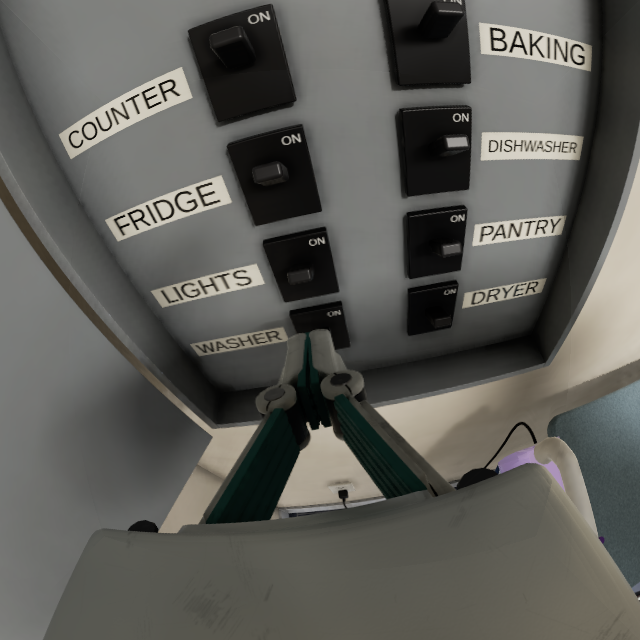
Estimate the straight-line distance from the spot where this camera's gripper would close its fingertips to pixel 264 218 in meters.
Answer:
0.086

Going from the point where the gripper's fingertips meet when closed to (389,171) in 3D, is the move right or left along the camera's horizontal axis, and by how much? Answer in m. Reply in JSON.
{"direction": "right", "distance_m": 0.043}

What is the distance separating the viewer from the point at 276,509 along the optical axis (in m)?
1.110

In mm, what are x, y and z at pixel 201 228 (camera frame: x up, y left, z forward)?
(56, 73, 181)

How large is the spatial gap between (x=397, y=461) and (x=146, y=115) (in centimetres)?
18.6

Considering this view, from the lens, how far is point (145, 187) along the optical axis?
6.12 inches

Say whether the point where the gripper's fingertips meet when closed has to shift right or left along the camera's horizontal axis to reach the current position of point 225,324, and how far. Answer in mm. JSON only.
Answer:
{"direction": "left", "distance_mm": 71}

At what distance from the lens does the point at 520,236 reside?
0.199 meters

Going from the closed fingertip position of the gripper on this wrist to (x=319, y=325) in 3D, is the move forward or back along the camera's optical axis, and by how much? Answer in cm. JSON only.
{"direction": "forward", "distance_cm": 7.5}

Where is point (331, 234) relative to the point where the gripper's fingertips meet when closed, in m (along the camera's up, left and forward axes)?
(0.076, -0.011, 0.022)

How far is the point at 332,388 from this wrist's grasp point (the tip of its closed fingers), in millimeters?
54

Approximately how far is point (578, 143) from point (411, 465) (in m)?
0.224

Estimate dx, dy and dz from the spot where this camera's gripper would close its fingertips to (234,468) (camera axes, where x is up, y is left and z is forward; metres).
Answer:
(-0.023, 0.023, -0.083)

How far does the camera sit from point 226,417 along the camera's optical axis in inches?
11.89

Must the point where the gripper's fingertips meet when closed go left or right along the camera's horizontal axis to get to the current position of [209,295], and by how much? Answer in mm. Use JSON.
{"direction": "left", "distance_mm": 76}

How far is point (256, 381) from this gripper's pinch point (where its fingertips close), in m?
0.157

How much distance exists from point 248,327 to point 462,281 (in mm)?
172

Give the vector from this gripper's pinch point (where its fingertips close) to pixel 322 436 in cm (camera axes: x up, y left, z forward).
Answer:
(-19.0, -0.8, 38.8)

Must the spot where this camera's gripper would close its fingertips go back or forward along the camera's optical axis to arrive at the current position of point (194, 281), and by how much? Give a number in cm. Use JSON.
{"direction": "forward", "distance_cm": 4.0}

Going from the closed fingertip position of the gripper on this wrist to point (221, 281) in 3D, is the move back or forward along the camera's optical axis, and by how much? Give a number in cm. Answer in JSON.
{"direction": "forward", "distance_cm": 4.2}
